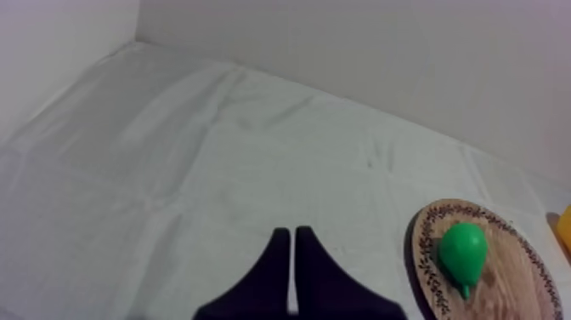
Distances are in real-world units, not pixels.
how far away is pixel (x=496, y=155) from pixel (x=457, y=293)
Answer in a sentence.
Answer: A string stretched from pixel (x=457, y=293) to pixel (x=496, y=155) would measure 552 millimetres.
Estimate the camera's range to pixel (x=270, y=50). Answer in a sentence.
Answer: The depth at pixel (x=270, y=50) is 650 millimetres.
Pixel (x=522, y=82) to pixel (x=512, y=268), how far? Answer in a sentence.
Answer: The segment joining pixel (x=522, y=82) and pixel (x=512, y=268) has a length of 470 millimetres.
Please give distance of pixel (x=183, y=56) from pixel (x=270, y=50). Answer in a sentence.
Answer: distance from pixel (x=183, y=56) to pixel (x=270, y=50) is roughly 182 millimetres
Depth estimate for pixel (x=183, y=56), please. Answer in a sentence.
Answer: The depth of pixel (x=183, y=56) is 630 millimetres.
